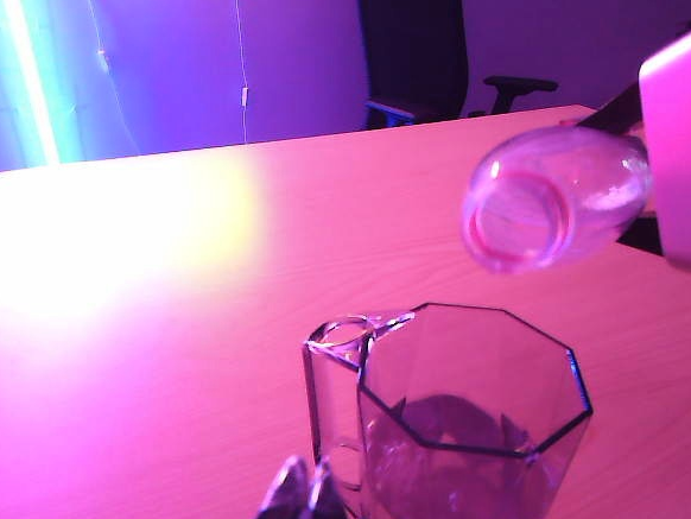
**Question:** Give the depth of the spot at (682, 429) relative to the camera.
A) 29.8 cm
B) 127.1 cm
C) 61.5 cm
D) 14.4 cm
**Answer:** A

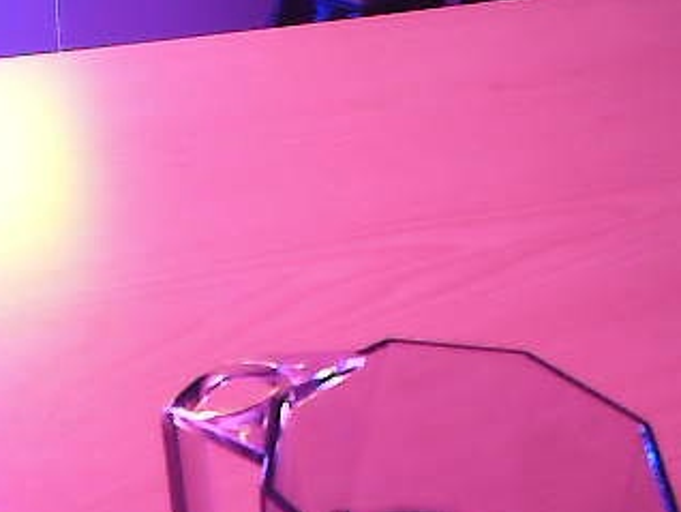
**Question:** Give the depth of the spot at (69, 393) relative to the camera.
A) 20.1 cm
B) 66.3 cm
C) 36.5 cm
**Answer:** C

